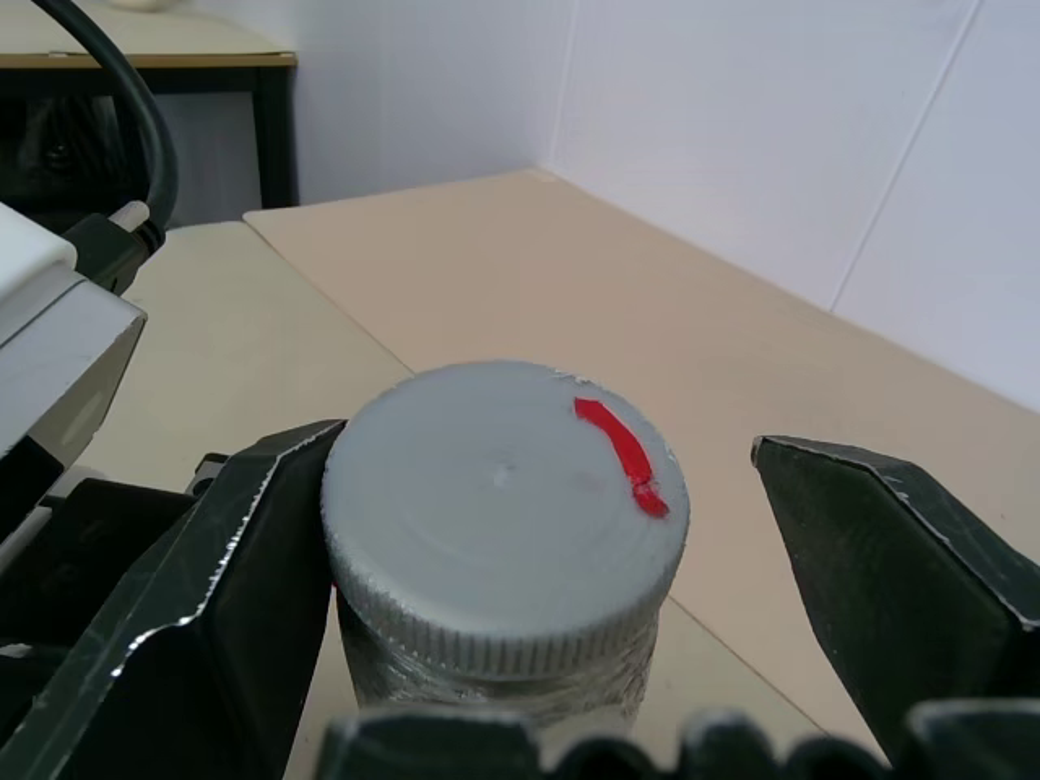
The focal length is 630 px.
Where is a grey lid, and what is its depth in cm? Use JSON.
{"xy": [504, 504], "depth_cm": 7.3}
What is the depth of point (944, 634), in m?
0.06
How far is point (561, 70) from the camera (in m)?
0.75
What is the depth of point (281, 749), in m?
0.07
